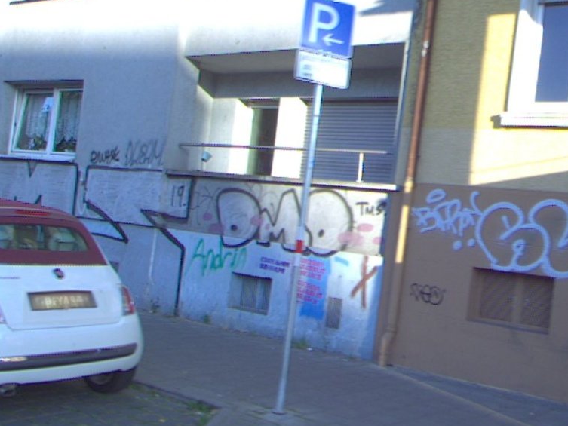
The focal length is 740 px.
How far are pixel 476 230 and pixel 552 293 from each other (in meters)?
1.09

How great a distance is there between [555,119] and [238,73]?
240 inches

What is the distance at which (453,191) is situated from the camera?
836 centimetres

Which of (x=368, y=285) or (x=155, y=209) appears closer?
(x=368, y=285)

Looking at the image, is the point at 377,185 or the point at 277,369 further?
the point at 377,185

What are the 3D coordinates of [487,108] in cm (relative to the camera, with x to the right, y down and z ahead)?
(229, -115, 824)

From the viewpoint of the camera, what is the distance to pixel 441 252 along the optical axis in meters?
8.40

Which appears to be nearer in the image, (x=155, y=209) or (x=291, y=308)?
(x=291, y=308)

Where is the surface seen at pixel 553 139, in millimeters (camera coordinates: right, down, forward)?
(2867, -781, 7671)

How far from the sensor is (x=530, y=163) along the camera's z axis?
25.7 feet

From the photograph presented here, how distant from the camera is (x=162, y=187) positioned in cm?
1183

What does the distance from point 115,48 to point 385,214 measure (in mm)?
5988

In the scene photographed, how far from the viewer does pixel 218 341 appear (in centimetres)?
950

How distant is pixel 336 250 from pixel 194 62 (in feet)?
13.7

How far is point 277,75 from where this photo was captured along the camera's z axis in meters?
12.0

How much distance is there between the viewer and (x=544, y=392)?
24.1ft

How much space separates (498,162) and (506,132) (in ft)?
1.09

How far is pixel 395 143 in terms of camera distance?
905cm

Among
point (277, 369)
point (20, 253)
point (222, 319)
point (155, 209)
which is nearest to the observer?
point (20, 253)

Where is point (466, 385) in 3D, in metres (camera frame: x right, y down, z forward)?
(1.98, 1.82, 7.85)

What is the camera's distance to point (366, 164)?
10864mm

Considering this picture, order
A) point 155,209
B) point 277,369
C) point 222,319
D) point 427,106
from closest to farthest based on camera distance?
1. point 277,369
2. point 427,106
3. point 222,319
4. point 155,209

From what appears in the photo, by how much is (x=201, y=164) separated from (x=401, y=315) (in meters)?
4.22
